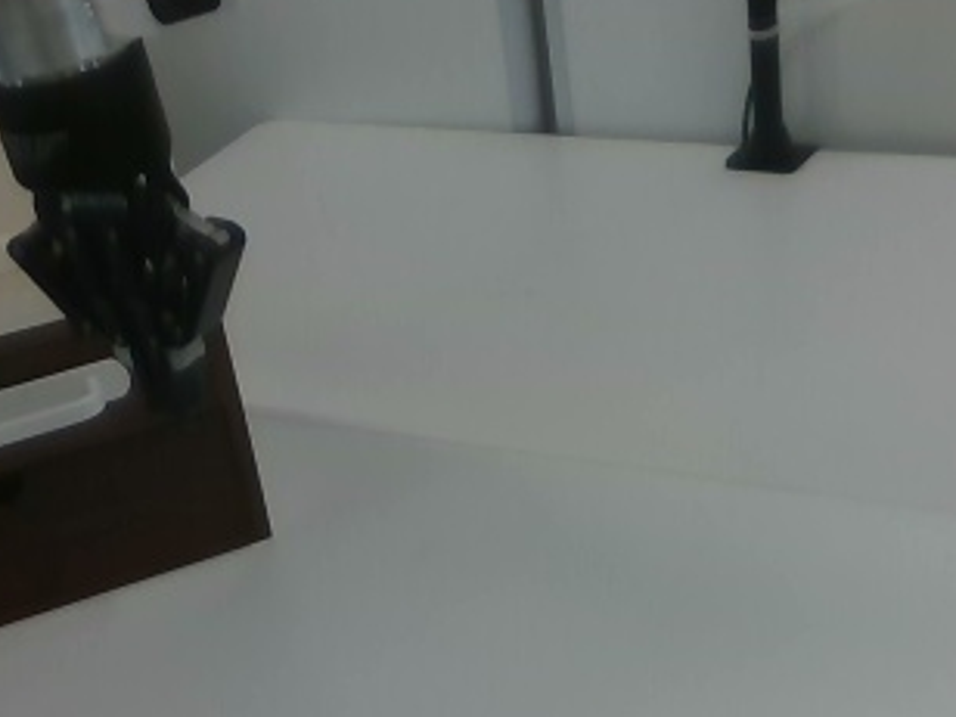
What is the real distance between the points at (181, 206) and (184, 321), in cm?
5.5
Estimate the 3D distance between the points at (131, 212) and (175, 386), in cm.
9.3
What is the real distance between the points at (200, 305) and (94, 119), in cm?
9.8
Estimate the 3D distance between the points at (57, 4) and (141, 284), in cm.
13.7
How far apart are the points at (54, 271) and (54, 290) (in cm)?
1.0
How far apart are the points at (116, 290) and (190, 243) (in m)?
0.058
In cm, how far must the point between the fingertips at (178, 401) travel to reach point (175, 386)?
2.2
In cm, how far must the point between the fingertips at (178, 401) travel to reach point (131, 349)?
3.7
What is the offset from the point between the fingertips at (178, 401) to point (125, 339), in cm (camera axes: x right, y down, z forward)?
-2.2, -2.8, -2.4
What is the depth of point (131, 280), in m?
0.884
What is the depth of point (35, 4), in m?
0.796
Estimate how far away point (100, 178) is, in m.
0.843
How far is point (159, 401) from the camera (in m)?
0.939
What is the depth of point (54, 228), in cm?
89.9
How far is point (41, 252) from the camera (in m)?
0.912
